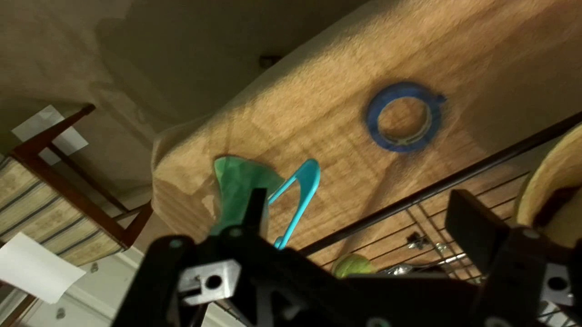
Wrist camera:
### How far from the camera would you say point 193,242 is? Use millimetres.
110 mm

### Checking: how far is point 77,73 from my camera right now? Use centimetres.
133.6 cm

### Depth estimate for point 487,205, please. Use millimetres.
602 mm

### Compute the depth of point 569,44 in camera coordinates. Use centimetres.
45.4 cm

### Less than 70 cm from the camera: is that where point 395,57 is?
yes

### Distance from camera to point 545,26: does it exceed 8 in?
yes

